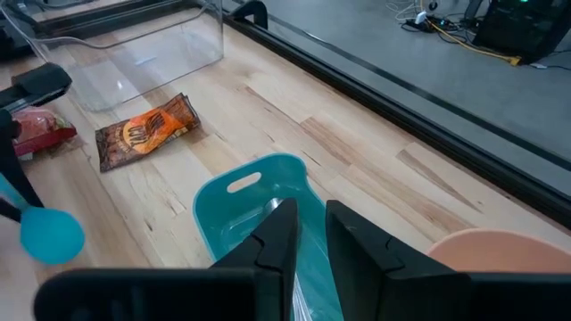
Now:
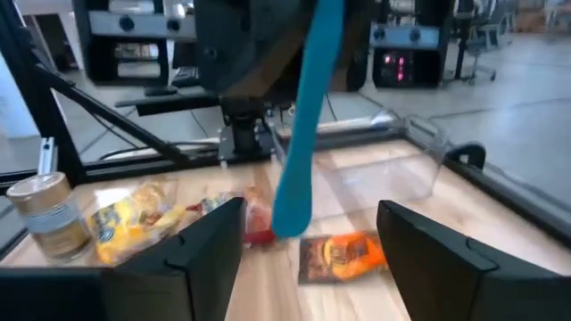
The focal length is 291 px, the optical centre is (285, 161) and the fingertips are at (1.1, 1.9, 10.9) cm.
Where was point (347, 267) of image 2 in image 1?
[148, 142]
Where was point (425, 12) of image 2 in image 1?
out of view
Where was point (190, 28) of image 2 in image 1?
out of view
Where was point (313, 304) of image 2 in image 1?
[121, 186]
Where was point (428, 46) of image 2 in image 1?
out of view
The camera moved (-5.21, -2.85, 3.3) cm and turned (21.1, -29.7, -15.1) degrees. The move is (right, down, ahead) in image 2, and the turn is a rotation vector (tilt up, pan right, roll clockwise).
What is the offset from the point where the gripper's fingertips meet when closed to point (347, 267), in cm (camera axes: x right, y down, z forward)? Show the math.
Same point in image 1: (148, 142)
Lens distortion: small
With the camera's turn undone = (148, 142) rotated by (-21.1, 29.7, 15.1) degrees = (301, 236)
Parallax in x = 301 - 347 = -46 px
Pixels from centre = 301 - 285 = 16 px
Depth = (focal length × move right - pixels from centre × move ahead) / parallax = (291 × (-5.21) - 16 × 3.3) / (-46) = (-1516.11 - 52.8) / (-46) = -1568.91 / (-46) = 34.1 cm
Right of the camera = (x - centre x) × depth / focal length = (347 - 285) × 34.1 / 291 = 7.3 cm
Down from the camera = (y - centre y) × depth / focal length = (267 - 161) × 34.1 / 291 = 12.4 cm
From the fingertips = (right, down, depth) - fingertips = (7.3, 12.4, 34.1) - (1.1, 1.9, 10.9) = (6.2, 10.5, 23.2) cm
Would closing now pinch that exact spot? no
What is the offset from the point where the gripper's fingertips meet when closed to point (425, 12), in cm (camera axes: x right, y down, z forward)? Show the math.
Same point in image 1: out of view, so can't triangulate
Estimated depth ≈ 15.8 cm
Right of the camera = (x - centre x) × depth / focal length = (425 - 285) × 15.8 / 291 = 7.6 cm
Down from the camera = (y - centre y) × depth / focal length = (12 - 161) × 15.8 / 291 = -8.1 cm
From the fingertips = (right, down, depth) - fingertips = (7.6, -8.1, 15.8) - (1.1, 1.9, 10.9) = (6.5, -10.0, 4.9) cm
Would closing now pinch that exact spot? no
